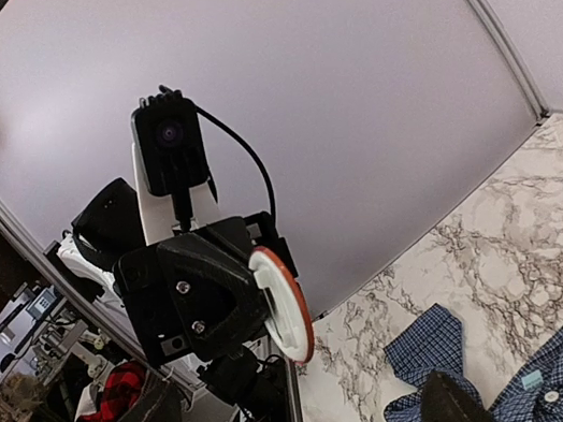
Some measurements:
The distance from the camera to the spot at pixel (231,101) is 63.4 centimeters.
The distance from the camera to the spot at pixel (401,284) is 58.8 centimeters.
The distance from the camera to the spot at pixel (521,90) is 65.1 centimeters.
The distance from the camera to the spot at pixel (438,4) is 60.0 centimeters.
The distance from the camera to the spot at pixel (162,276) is 18.7 centimeters.
